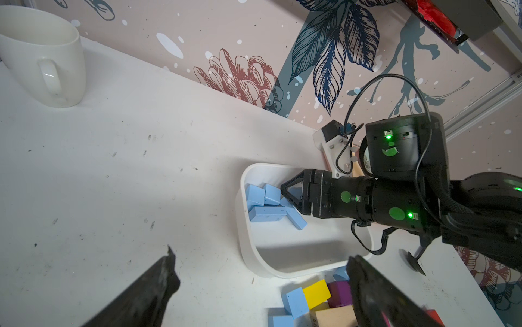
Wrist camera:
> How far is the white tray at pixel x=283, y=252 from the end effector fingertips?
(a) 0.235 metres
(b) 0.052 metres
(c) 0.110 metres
a
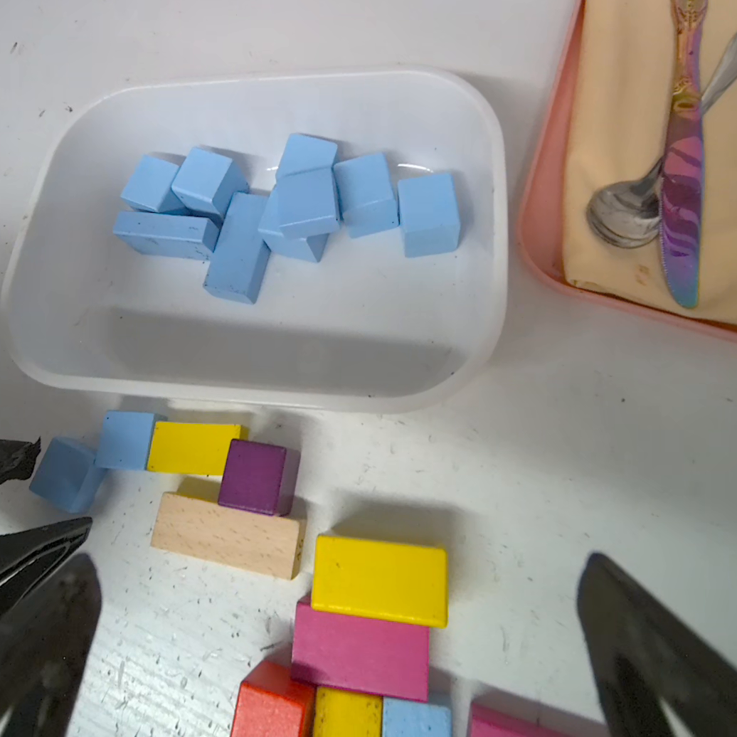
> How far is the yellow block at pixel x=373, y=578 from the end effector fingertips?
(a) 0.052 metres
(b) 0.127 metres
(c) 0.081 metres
b
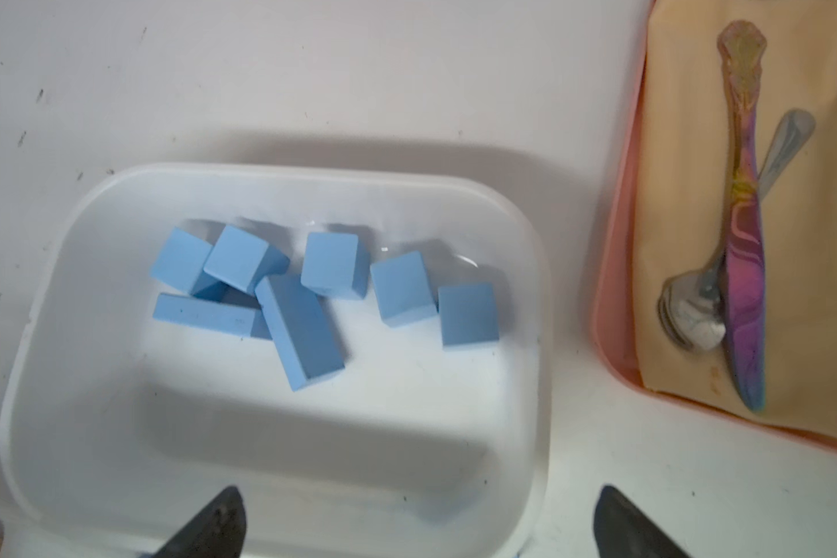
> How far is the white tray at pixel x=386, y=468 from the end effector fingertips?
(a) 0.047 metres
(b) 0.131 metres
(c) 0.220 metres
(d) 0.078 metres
b
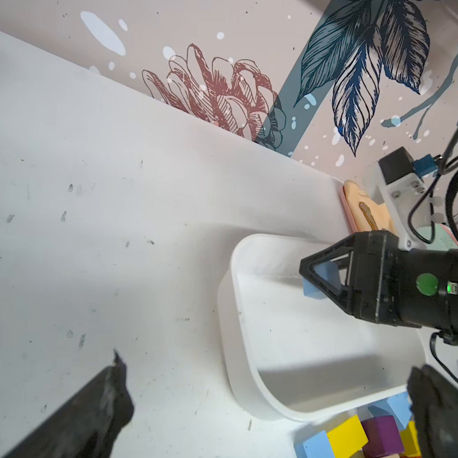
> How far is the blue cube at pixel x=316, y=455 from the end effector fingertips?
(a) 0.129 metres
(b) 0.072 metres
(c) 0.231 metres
c
